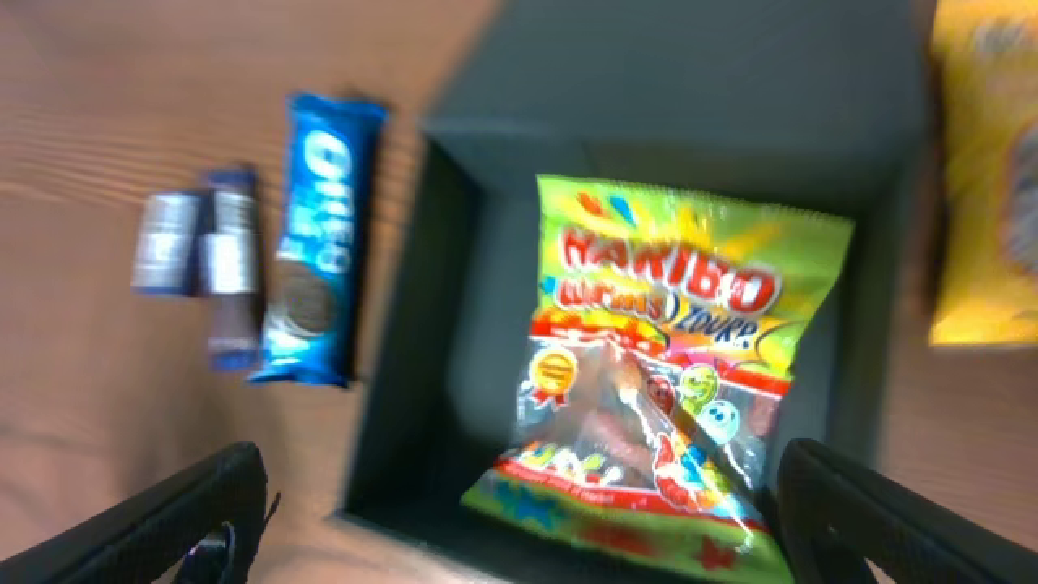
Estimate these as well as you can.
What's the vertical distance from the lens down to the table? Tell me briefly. The camera is at 27.8 cm.
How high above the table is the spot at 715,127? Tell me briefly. Its height is 7.9 cm.
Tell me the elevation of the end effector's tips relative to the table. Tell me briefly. I'd estimate 18.4 cm.
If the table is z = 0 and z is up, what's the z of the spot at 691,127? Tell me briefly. Its height is 7.9 cm.
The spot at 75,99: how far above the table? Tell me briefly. Its height is 0.0 cm.
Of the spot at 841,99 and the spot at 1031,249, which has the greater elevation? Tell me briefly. It's the spot at 841,99.
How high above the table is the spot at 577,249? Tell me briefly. Its height is 2.1 cm.
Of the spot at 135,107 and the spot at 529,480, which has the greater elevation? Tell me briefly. The spot at 529,480 is higher.
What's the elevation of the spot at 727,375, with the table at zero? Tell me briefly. Its height is 2.0 cm.
